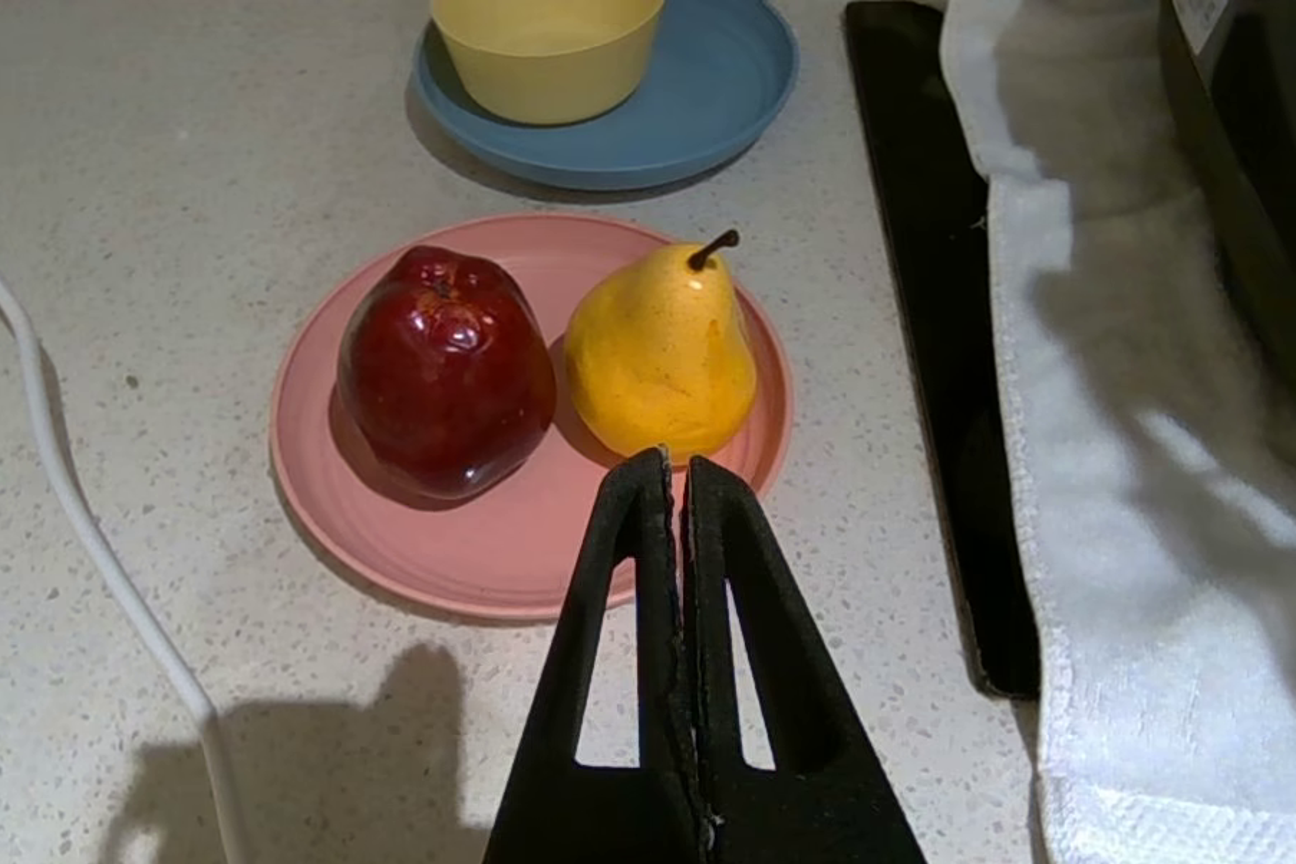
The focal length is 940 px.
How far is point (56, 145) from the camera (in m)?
0.431
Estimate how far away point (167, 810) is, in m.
0.273
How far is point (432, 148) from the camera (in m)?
0.437
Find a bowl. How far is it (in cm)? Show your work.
Pixel: (548, 55)
Edge pixels: (452, 62), (648, 62)
Apparent span = 648 − 452 = 196 px
Real span ≈ 9.0 cm
Distance from the camera = focal length × real span ÷ apparent span = 940 × 9.0 ÷ 196 = 43.2 cm
